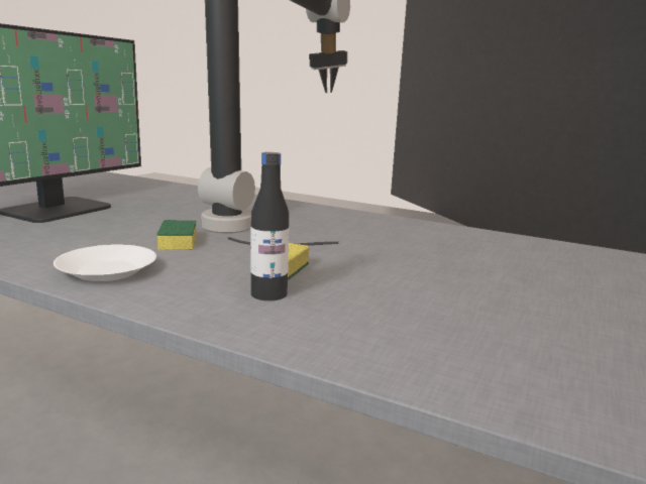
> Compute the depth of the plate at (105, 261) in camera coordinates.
It's 96.8 cm away.
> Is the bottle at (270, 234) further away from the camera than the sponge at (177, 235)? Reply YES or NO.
NO.
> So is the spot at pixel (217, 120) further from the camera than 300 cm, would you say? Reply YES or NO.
NO.
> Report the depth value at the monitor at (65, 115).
130.4 cm, roughly.
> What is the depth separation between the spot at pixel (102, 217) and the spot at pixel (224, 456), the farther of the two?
The spot at pixel (224, 456) is farther by 43.5 cm.
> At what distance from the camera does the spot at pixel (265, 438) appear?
I'd say 182.2 cm.
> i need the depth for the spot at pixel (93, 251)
Maybe 97.8 cm.
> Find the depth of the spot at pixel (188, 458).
It's roughly 170.7 cm from the lens.
